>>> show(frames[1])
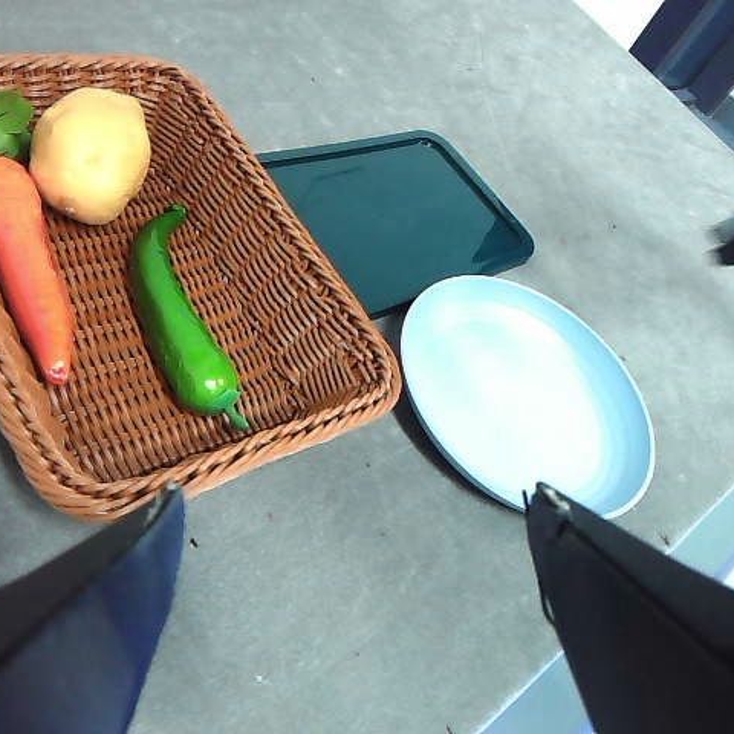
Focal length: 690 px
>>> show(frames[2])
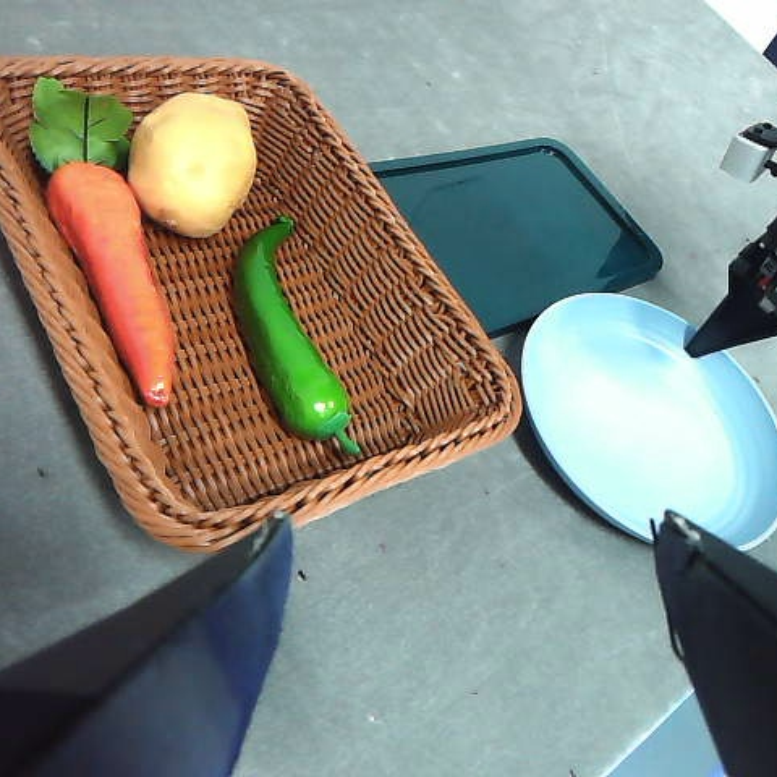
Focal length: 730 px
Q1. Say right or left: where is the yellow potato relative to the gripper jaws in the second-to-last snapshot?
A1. left

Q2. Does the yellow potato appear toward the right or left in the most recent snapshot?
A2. left

